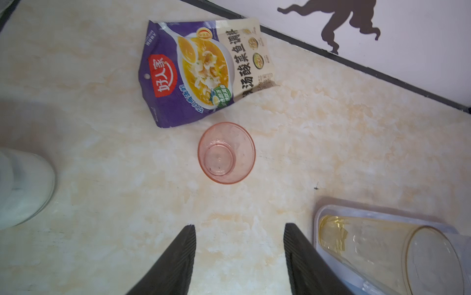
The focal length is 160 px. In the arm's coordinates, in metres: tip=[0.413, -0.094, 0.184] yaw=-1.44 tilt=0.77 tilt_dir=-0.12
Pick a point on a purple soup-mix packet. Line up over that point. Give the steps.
Purple soup-mix packet: at (206, 63)
Where the gripper would land: (210, 206)
Gap right in the image ≈ -0.018 m
Gap up in the image ≈ 0.226 m
Image right, in the arm's axes = (cos(yaw), sin(yaw)) = (cos(-1.44), sin(-1.44)) = (0.130, -0.991)
Image up, in the arm's axes = (-sin(yaw), cos(yaw)) = (0.991, 0.130)
Move = gap right · image right + gap up · image up = -0.018 · (0.130, -0.991) + 0.226 · (0.991, 0.130) = (0.222, 0.047) m
Goal = tip + move = (0.413, -0.094) + (0.222, 0.047) = (0.635, -0.047) m
Length of the move = √(0.222² + 0.047²) = 0.227 m
Lined up before the move (within 0.02 m)? 0.227 ≥ 0.02, so no
